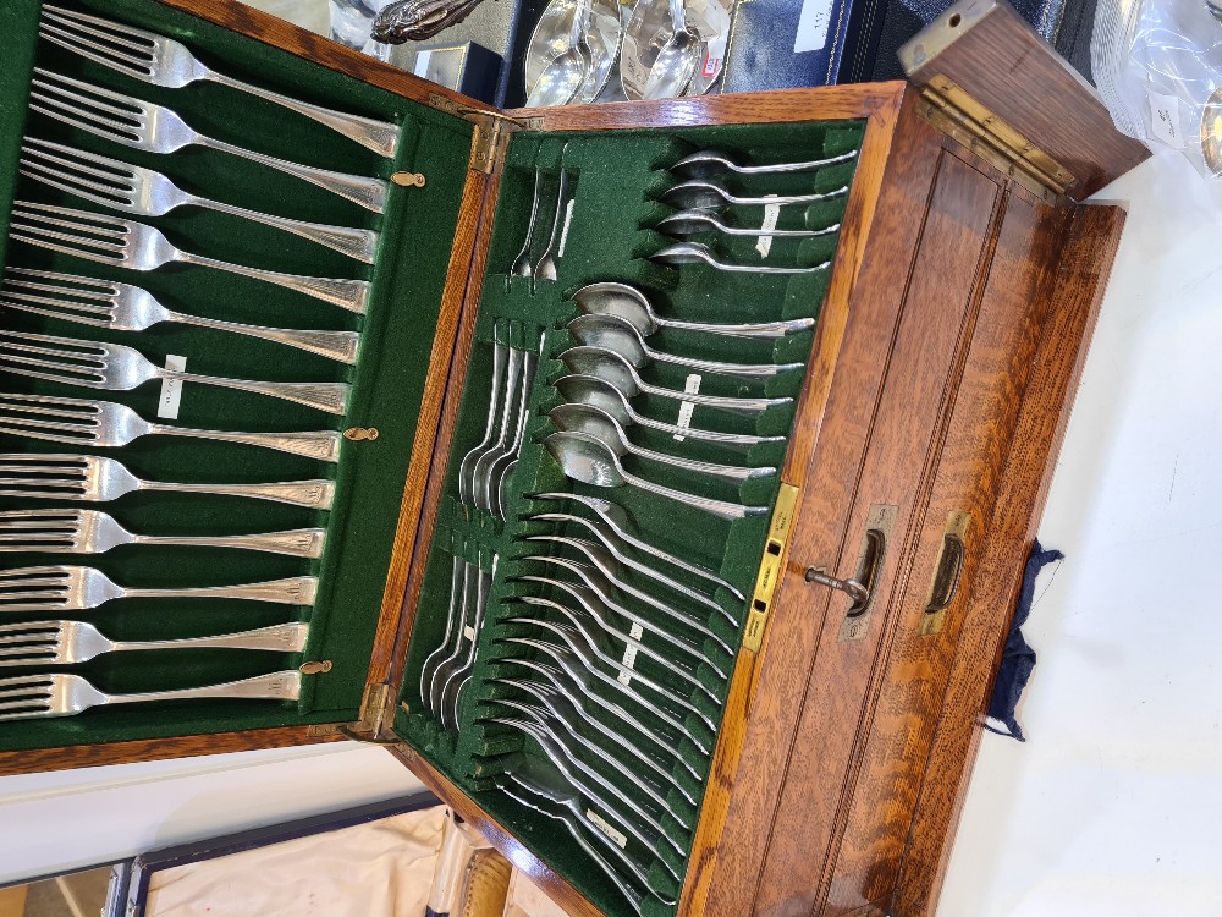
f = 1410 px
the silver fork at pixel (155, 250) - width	0.8 inches
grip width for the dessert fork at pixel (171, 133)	0.8 inches
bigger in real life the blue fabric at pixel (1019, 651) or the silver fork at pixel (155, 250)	the silver fork
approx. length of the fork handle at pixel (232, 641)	4.7 inches
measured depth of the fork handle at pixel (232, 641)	32.7 inches
